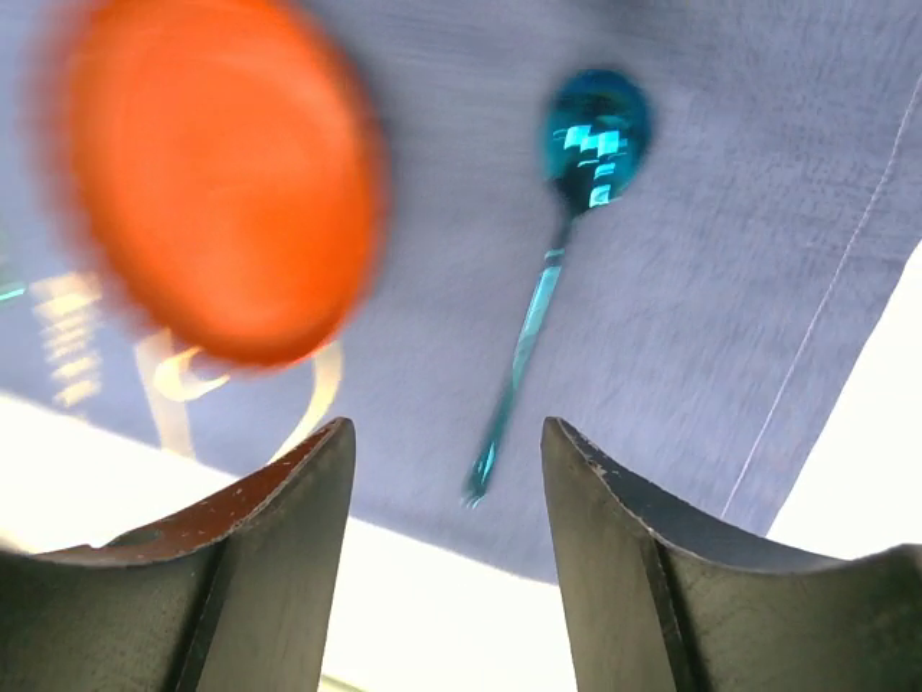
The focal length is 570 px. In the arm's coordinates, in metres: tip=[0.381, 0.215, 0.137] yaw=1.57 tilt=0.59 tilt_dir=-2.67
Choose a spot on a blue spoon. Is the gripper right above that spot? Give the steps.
Blue spoon: pixel (597, 133)
Spot straight below the gripper: (525, 312)
Gap right in the picture ≈ 0.025 m
Gap up in the picture ≈ 0.074 m
Picture right, in the arm's axes = (cos(yaw), sin(yaw)) = (cos(1.57), sin(1.57)) = (0.001, 1.000)
Picture up, in the arm's axes = (-sin(yaw), cos(yaw)) = (-1.000, 0.001)
Move = gap right × picture right + gap up × picture up = 0.025 × (0.001, 1.000) + 0.074 × (-1.000, 0.001) = (-0.074, 0.025) m
Target = tip + move = (0.381, 0.215) + (-0.074, 0.025) = (0.307, 0.240) m
Length of the move = √((-0.074)² + 0.025²) = 0.078 m
Lined up (within 0.02 m)? 0.078 ≥ 0.02, so no
